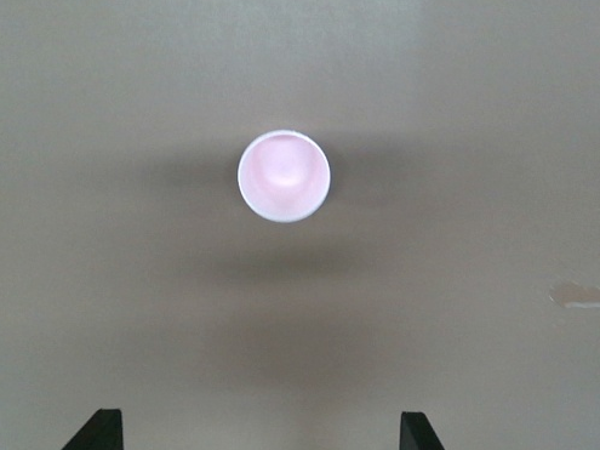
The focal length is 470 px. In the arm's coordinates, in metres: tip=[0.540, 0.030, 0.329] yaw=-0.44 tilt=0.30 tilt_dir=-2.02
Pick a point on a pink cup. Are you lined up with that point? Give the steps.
Pink cup: pixel (283, 166)
Where the gripper would land: (281, 195)
Gap right in the image ≈ 0.001 m
Gap up in the image ≈ 0.023 m
Image right, in the arm's axes = (cos(yaw), sin(yaw)) = (cos(-0.44), sin(-0.44)) = (0.905, -0.426)
Image up, in the arm's axes = (-sin(yaw), cos(yaw)) = (0.426, 0.905)
Move = gap right · image right + gap up · image up = 0.001 · (0.905, -0.426) + 0.023 · (0.426, 0.905) = (0.011, 0.020) m
Goal = tip + move = (0.540, 0.030) + (0.011, 0.020) = (0.551, 0.050) m
Length of the move = √(0.011² + 0.020²) = 0.023 m
Lined up (within 0.02 m)? 0.023 ≥ 0.02, so no
